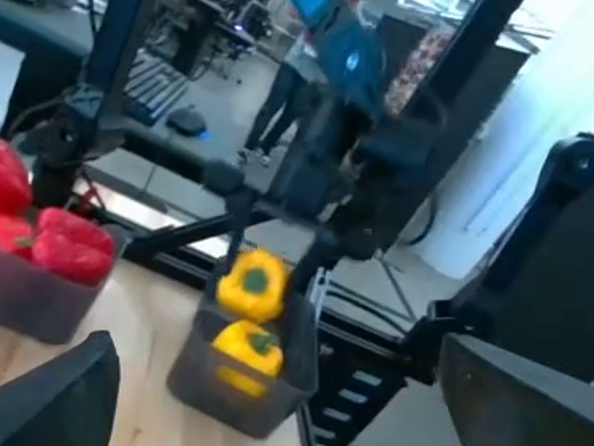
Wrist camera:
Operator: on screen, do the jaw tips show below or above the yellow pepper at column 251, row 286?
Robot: below
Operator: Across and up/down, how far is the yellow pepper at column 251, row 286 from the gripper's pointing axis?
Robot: 0.2 inches right and 6.1 inches down
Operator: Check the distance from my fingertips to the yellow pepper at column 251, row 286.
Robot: 17.7 inches
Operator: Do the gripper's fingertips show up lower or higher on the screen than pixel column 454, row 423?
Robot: higher
